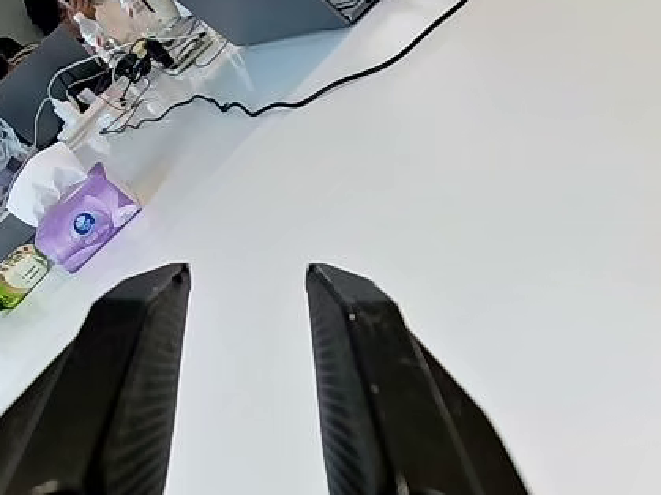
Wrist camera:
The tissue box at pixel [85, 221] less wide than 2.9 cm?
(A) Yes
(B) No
B

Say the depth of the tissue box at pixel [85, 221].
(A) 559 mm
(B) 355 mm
A

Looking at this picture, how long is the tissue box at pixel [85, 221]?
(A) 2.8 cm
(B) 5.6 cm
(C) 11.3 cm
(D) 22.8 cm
C

